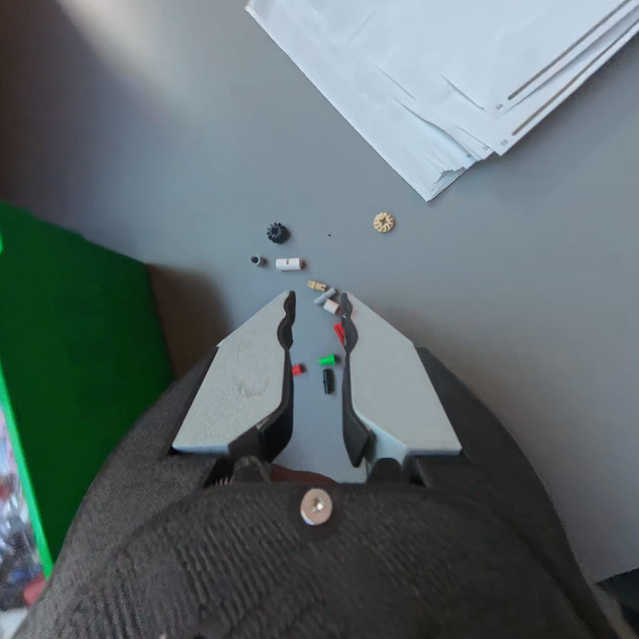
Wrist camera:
### So how far away from us is the spot at <565, 145> in this picture? A rough figure will do. Answer in a sentence.
The range from the camera to the spot at <565, 145> is 6 inches.

### How far does the spot at <507, 114> lie from the point of view of this shot? A rough figure will do. Answer in a sentence.
In camera coordinates, the spot at <507, 114> has a depth of 6 inches.

### In this picture, how far from the camera is the spot at <549, 409>? A rough figure will do. Answer in a sentence.
From the viewpoint of this photo, the spot at <549, 409> is 6 inches away.

### Distance of the spot at <553, 124> from the lens? A rough figure will do. Answer in a sentence.
From the viewpoint of this photo, the spot at <553, 124> is 6 inches away.

### I'd like to know the distance between the spot at <549, 409> and the spot at <565, 145>. A rough figure will do. Answer in a sentence.
The vector from the spot at <549, 409> to the spot at <565, 145> has a length of 6 inches.

### What's the depth to the spot at <609, 271>? A rough figure will do. Answer in a sentence.
The spot at <609, 271> sits 6 inches from the camera.

### How far into the scene is the spot at <551, 414>, counting from the camera? A rough figure will do. Answer in a sentence.
The distance between the lens and the spot at <551, 414> is 6 inches.

